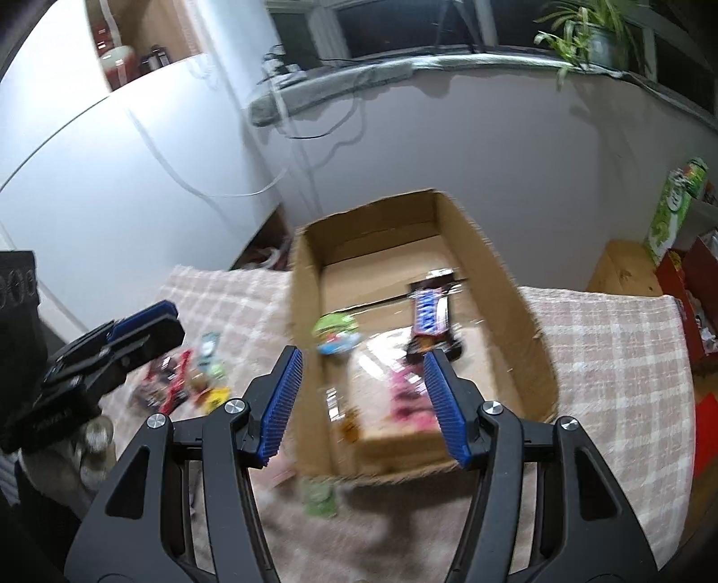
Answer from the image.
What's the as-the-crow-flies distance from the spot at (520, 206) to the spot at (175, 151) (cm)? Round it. 80
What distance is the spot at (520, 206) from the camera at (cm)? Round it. 57
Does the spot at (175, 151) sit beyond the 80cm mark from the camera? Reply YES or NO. NO
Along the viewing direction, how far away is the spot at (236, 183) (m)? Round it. 0.63
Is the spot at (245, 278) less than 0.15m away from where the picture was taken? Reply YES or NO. NO
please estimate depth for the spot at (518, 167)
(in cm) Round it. 50
